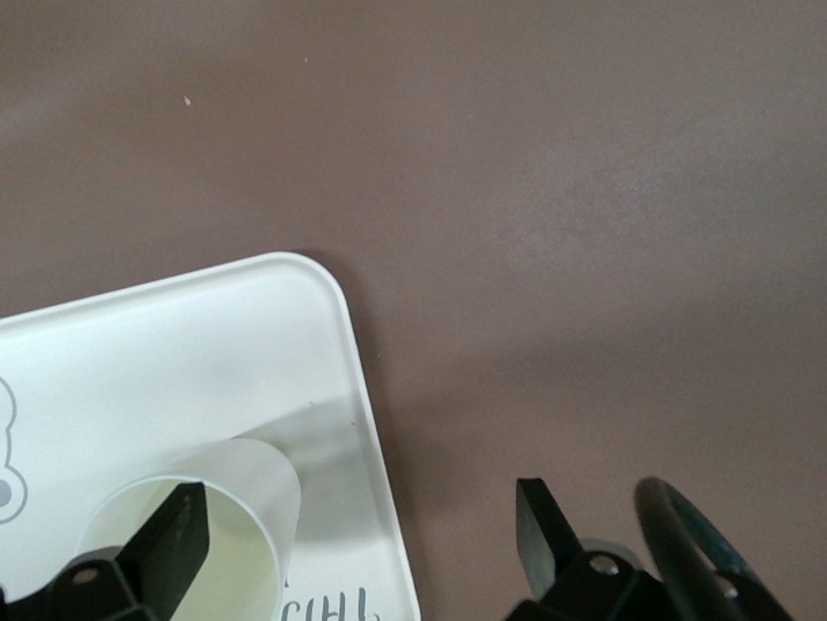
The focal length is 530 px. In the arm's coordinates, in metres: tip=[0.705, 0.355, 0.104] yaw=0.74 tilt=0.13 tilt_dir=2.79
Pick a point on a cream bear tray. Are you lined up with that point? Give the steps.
Cream bear tray: pixel (162, 363)
Spot straight below the gripper: (384, 413)
Gap right in the image ≈ -0.114 m
Gap up in the image ≈ 0.026 m
Image right, in the arm's axes = (cos(yaw), sin(yaw)) = (cos(0.74), sin(0.74)) = (0.738, 0.674)
Image up, in the arm's axes = (-sin(yaw), cos(yaw)) = (-0.674, 0.738)
Move = gap right × image right + gap up × image up = -0.114 × (0.738, 0.674) + 0.026 × (-0.674, 0.738) = (-0.102, -0.058) m
Target = tip + move = (0.705, 0.355) + (-0.102, -0.058) = (0.603, 0.297) m
Length of the move = √((-0.102)² + (-0.058)²) = 0.117 m
Lined up (within 0.02 m)? 0.117 ≥ 0.02, so no
